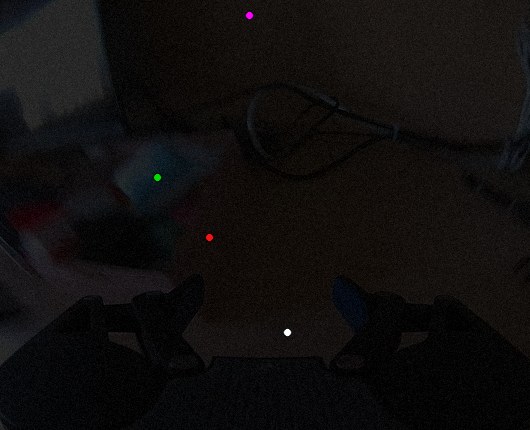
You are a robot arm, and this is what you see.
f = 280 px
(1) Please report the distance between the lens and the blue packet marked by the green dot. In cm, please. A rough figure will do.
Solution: 25 centimeters
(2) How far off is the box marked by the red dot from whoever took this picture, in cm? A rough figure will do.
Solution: 23 centimeters
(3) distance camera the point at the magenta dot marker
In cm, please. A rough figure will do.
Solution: 29 centimeters
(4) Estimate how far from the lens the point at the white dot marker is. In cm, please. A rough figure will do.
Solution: 20 centimeters
